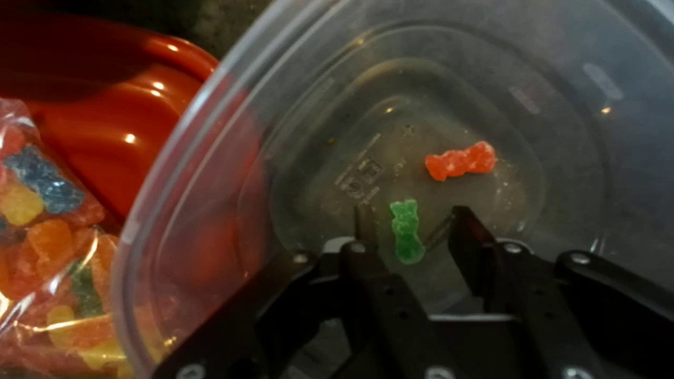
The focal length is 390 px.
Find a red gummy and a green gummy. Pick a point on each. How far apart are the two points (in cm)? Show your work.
Red gummy: pixel (461, 160), depth ≈ 16.6 cm
Green gummy: pixel (406, 232), depth ≈ 17.9 cm
Offset across the image ≈ 3.9 cm
Depth offset = 17.9 - 16.6 = 1.3 cm
Distance = √(offset across the image² + depth offset²) = √(3.9² + 1.3²) = 4.1 cm
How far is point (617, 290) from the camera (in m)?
0.10
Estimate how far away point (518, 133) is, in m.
0.16
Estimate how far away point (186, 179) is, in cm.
9.3
